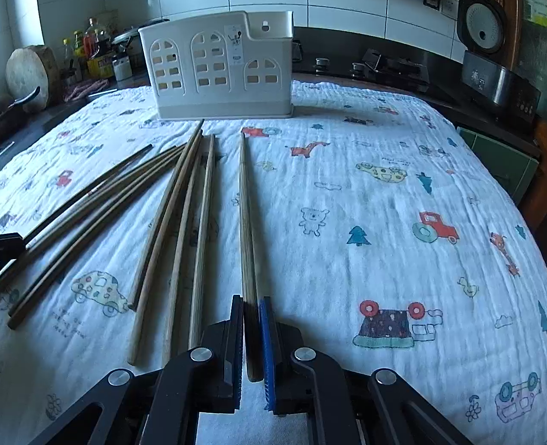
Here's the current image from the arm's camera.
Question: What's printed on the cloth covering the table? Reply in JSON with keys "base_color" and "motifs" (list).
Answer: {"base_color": "white", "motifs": ["cars", "tractors", "trees", "animals"]}

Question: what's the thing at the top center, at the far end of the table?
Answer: It's a white plastic basket-like container with arched window-shaped cutouts on its side.

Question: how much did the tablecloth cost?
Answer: The photo doesn't show what the tablecloth cost, so I can't tell.

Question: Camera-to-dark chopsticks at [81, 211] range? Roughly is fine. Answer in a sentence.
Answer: It's 18 cm away.

